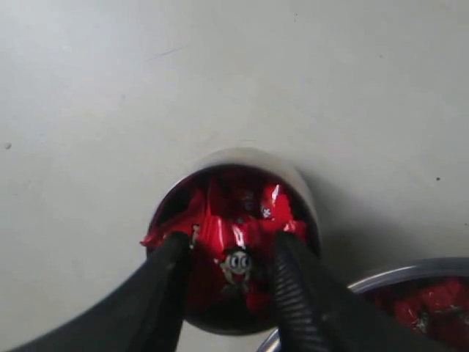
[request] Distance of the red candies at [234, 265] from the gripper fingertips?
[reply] around 0.9 cm
